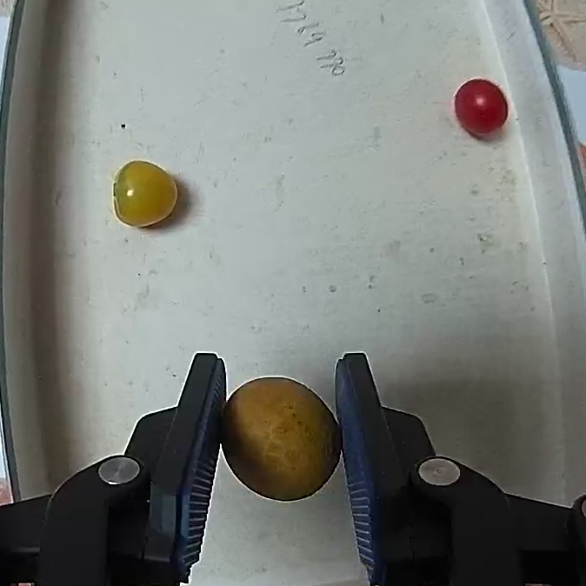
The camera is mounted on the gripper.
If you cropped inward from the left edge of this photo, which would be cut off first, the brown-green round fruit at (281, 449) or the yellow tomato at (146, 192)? the yellow tomato
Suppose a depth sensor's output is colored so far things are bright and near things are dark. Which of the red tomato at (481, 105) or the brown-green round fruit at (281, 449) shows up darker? the brown-green round fruit
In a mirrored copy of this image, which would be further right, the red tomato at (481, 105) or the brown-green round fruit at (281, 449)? the brown-green round fruit
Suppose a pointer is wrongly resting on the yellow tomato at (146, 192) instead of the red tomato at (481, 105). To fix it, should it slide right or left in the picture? right
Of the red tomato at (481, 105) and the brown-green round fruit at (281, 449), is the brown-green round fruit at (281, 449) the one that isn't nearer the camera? no
